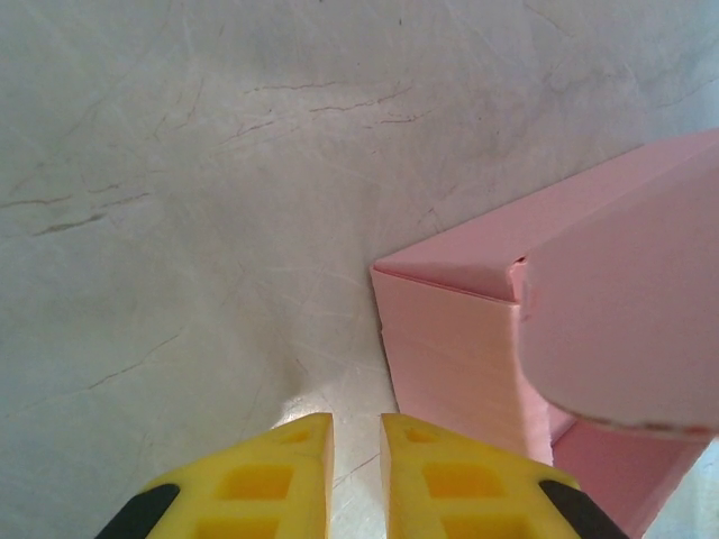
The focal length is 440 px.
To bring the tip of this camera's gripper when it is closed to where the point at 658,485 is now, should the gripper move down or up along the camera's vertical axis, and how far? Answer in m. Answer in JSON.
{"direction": "down", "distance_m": 0.032}

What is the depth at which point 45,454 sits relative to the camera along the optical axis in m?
0.073

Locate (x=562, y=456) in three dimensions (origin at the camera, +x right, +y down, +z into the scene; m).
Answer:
(0.073, 0.065, 0.153)

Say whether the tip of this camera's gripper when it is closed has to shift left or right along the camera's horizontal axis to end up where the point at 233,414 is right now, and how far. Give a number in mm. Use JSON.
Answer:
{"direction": "left", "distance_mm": 26}

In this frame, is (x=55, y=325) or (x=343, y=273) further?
(x=343, y=273)

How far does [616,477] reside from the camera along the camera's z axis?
0.463 ft

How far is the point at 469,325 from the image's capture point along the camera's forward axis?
0.084 m

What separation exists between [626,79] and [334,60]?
0.436 ft

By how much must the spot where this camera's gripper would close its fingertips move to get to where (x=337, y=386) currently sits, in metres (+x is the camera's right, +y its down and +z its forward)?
(-0.005, -0.007, 0.014)

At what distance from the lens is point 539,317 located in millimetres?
77

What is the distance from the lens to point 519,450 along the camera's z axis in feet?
0.279

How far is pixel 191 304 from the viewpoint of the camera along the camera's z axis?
8.4cm

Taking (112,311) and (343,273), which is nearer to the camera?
(112,311)

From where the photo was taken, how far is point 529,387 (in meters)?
0.079

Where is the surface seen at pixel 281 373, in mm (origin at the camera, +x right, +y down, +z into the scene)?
(-16, 23, 97)

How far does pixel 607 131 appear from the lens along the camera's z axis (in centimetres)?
16.3

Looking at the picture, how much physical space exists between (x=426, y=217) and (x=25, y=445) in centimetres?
9.5

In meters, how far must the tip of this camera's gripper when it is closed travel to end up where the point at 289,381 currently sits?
0.019

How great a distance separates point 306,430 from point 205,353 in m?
0.025

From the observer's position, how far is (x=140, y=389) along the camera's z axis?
0.264ft

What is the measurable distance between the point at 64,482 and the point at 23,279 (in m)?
0.036

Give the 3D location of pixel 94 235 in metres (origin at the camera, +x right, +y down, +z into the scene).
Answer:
(-0.043, -0.006, 0.073)

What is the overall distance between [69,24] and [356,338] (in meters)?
0.081

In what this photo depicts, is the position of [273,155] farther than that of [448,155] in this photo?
No

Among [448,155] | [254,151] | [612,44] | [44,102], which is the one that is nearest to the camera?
[44,102]

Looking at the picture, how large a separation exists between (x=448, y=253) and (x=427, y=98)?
0.043 m

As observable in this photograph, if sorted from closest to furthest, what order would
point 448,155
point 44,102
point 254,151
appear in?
point 44,102, point 254,151, point 448,155
